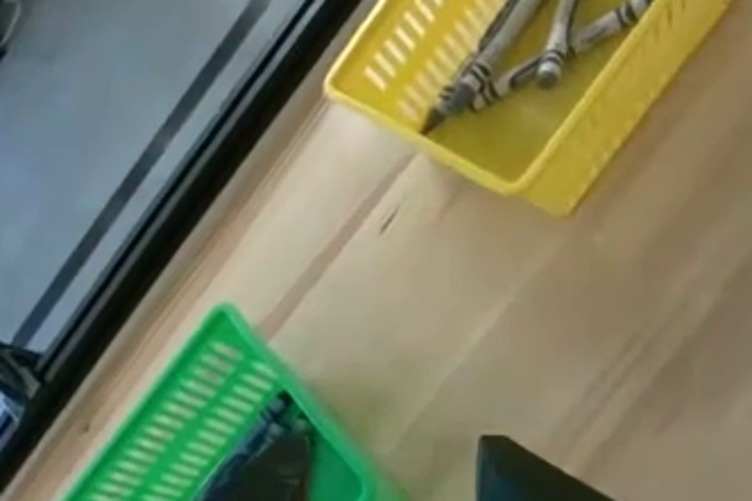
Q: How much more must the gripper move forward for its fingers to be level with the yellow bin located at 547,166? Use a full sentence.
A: Along the tool axis, the yellow bin located at 547,166 sits beyond the tool tip by 15.5 centimetres.
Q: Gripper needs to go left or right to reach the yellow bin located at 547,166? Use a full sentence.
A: Relative to the end effector, the yellow bin located at 547,166 falls on the right.
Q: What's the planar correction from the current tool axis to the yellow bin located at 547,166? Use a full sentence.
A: To center the yellow bin located at 547,166 on the tool axis, the gripper moves 6.1 centimetres right and 2.8 centimetres up.
